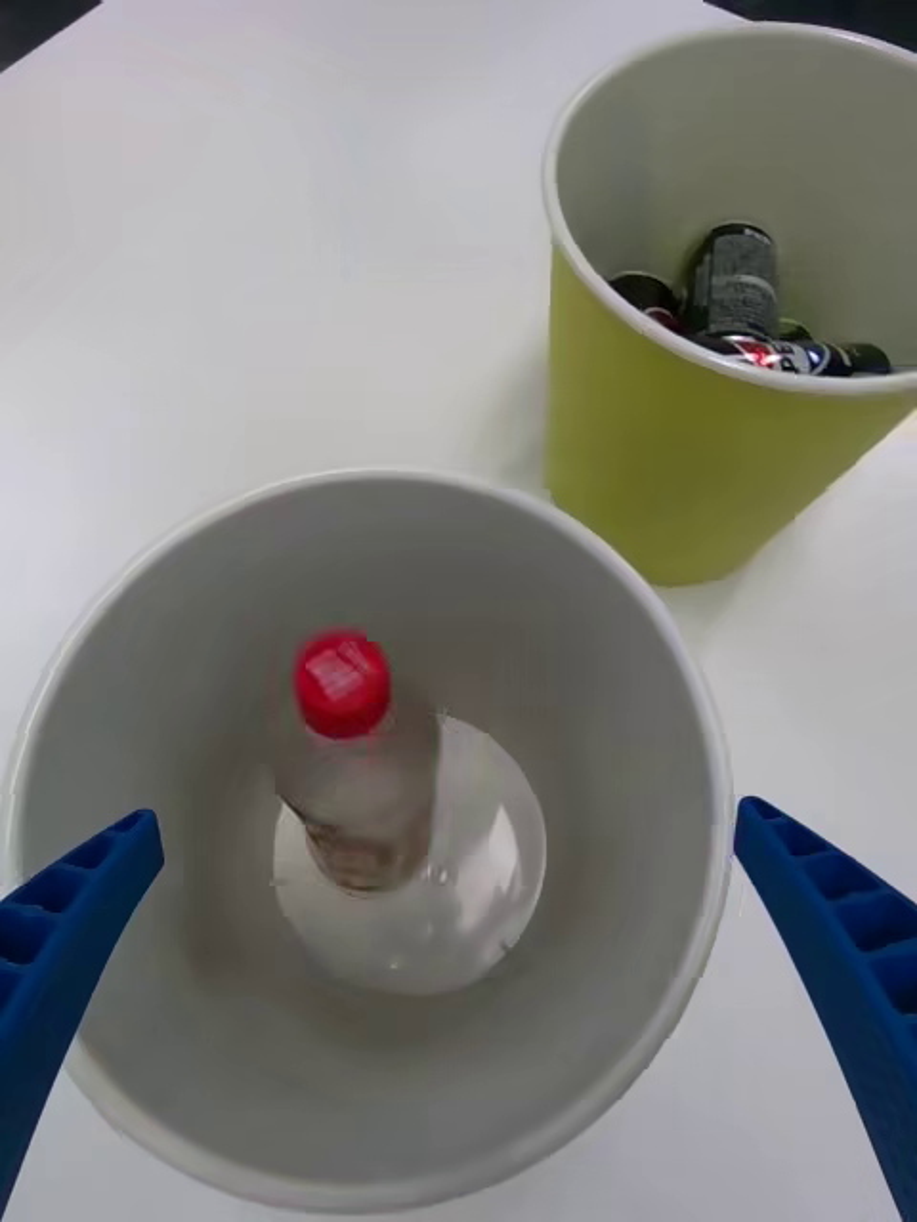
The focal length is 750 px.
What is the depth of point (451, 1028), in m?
0.307
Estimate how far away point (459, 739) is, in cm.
42.7
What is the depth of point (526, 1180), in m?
0.366
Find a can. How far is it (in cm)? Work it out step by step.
Pixel: (734, 277)
Endpoints: (686, 280), (776, 280)
Size in pixels = 776 - 686 = 90 px
True size ≈ 4.7 cm
Distance from the camera = focal length · true size / size in pixels = 750 · 4.7 / 90 = 39.2 cm
